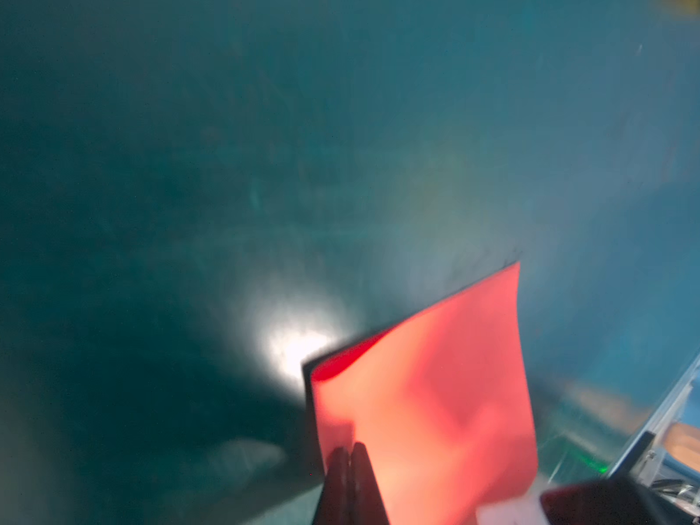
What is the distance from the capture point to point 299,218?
0.070m

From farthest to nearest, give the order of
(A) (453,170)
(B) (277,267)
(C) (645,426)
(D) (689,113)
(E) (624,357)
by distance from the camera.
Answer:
1. (C) (645,426)
2. (E) (624,357)
3. (D) (689,113)
4. (A) (453,170)
5. (B) (277,267)

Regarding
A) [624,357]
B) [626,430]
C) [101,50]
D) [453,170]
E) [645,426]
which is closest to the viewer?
[101,50]

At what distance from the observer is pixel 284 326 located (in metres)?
0.073

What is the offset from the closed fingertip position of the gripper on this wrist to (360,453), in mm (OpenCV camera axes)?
(4, -4, -8)

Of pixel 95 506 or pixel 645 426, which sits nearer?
pixel 95 506

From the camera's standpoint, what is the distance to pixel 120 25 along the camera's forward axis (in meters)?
0.048

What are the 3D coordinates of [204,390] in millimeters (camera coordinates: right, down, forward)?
(-34, 28, 66)

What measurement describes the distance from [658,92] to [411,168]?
15.7 cm

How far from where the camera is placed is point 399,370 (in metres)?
0.098

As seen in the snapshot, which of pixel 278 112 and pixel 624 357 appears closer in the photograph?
pixel 278 112

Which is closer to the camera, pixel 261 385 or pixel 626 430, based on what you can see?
pixel 261 385

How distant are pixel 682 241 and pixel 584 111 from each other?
0.210 meters

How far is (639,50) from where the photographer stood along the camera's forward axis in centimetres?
13.0

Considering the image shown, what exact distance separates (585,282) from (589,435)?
0.169 m

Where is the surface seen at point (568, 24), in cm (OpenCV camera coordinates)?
(7.2, -7.3, 10.3)

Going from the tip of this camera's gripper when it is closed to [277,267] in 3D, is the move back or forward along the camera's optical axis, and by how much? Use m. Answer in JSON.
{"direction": "back", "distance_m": 0.021}

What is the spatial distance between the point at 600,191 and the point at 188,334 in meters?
0.180

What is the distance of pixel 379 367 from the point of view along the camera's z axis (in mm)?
93

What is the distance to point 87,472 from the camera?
0.058 meters

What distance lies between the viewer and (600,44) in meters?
0.115

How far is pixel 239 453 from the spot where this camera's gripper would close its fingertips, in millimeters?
34

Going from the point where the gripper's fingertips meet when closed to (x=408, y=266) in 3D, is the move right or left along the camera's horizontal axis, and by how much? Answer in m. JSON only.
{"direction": "right", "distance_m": 0.019}

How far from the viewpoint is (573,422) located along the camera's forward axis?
0.210 meters

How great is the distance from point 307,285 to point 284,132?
33mm

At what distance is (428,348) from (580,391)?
0.175 meters

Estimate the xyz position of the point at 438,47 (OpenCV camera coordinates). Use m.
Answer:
(0.023, -0.051, 0.079)
